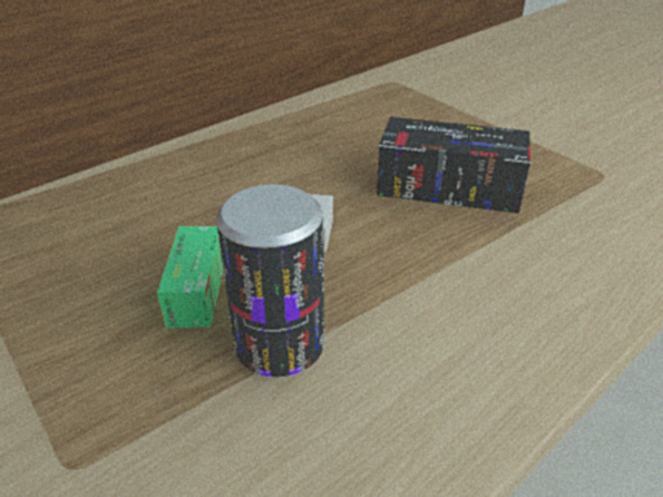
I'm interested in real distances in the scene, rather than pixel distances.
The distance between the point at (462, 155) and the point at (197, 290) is 27.9 cm.
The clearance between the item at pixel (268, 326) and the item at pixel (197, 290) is 2.5 cm.
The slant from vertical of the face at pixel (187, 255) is 90°.
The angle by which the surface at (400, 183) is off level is 90°.
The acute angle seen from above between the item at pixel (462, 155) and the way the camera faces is 76°.
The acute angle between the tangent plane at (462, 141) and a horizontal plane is 0°.
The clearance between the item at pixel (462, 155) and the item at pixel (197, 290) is 17.5 cm.
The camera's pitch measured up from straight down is 53°.
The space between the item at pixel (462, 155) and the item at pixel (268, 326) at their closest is 19.2 cm.
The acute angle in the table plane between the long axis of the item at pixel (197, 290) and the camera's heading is 1°.
